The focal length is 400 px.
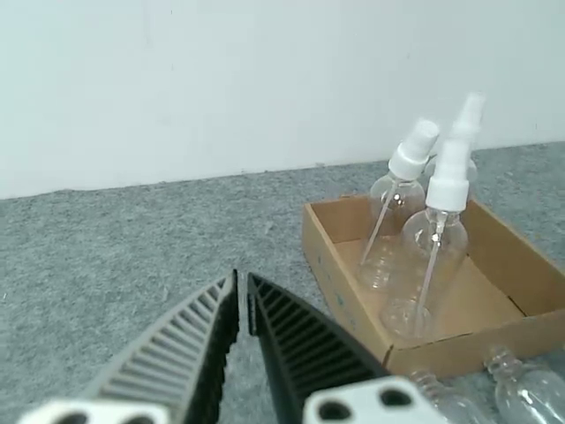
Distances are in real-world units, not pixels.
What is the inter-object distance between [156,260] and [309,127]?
0.953ft

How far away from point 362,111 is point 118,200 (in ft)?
1.198

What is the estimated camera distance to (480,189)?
0.592 m

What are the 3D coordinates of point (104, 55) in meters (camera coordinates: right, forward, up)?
(-0.208, 0.470, 0.188)

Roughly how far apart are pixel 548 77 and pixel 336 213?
0.447m

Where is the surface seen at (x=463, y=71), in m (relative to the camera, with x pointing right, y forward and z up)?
(0.265, 0.584, 0.208)

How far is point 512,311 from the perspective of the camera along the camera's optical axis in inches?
16.12

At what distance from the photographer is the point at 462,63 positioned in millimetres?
575

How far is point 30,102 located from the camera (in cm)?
48.5

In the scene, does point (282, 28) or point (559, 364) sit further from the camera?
point (282, 28)

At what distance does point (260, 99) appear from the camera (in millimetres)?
544

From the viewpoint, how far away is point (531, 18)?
21.82 inches

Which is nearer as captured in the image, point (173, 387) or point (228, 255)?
point (173, 387)

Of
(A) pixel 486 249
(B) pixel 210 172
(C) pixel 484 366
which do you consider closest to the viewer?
(C) pixel 484 366

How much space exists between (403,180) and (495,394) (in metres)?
0.192

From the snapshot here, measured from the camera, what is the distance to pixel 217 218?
0.509 meters

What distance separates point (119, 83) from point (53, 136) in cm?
11.5

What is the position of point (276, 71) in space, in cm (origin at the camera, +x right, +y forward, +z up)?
(-0.6, 52.6, 18.8)

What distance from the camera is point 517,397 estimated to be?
30.0 cm

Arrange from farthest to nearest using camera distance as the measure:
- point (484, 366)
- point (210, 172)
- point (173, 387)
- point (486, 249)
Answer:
point (210, 172)
point (486, 249)
point (484, 366)
point (173, 387)

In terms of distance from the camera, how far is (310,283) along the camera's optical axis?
0.433 metres

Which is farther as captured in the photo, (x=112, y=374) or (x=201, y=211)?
(x=201, y=211)

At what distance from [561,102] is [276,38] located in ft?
1.617
